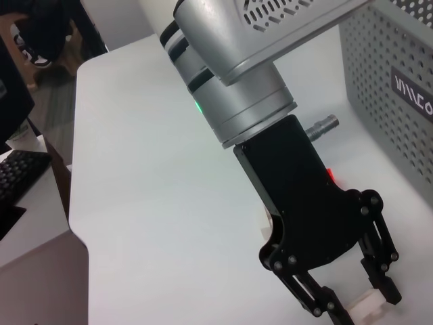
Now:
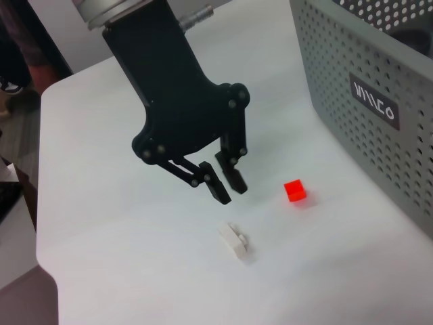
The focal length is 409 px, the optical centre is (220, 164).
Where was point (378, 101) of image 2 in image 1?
[418, 95]
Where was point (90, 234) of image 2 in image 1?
[122, 206]
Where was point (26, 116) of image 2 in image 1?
[53, 91]
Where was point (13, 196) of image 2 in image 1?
[41, 165]
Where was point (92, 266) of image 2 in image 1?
[122, 235]
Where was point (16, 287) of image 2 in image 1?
[41, 253]
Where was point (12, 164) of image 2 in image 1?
[41, 136]
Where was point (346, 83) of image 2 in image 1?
[387, 77]
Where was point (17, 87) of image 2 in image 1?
[46, 60]
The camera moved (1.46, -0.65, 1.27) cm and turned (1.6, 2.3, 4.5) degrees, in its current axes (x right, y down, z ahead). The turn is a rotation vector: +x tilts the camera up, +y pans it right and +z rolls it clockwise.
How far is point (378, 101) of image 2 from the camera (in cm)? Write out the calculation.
Match in image 1: (418, 95)
Lens distortion: small
Without the rotation = (418, 95) rotated by (-1.6, -2.3, -4.5) degrees = (392, 94)
Shift in x = 392 − 378 = 14 px
Pixels from centre = 392 − 220 = 172 px
Depth = (focal length × move right − pixels from centre × move ahead) ÷ shift = (409 × 1.46 − 172 × 1.27) ÷ 14 = (597.14 − 218.44) ÷ 14 = 378.7 ÷ 14 = 27.1 cm
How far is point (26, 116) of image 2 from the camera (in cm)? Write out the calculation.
Match in image 1: (53, 91)
Lens distortion: small
Without the rotation = (53, 91) rotated by (-1.6, -2.3, -4.5) degrees = (29, 116)
Shift in x = 29 − 26 = 3 px, too small to triangulate
Estimated depth ≈ 258.8 cm
